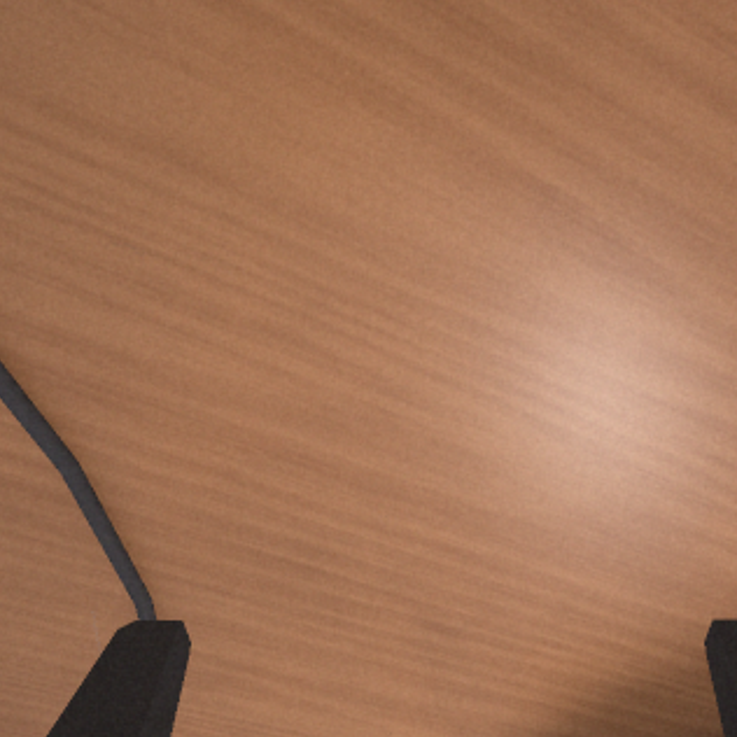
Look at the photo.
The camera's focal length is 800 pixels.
> Which is the closer of the two, the surface at (x=215, y=675) or the surface at (x=453, y=488)? Tell me briefly.
Should be the surface at (x=453, y=488).
> What's the z-distance of the surface at (x=455, y=448) from the camera? Report lengths in mm. Tell me briefly.
Its depth is about 161 millimetres.
> Give the depth of the surface at (x=316, y=432) relative to the camera. Report lengths in mm. Tell me briefly.
Its depth is about 160 millimetres.
> The surface at (x=148, y=166) closer than 50 millimetres to the lens? Reply YES or NO.
NO
> If I'm looking through this camera, how far away is the surface at (x=621, y=8)? Report lengths in mm. Tell me briefly.
Depth: 114 millimetres.
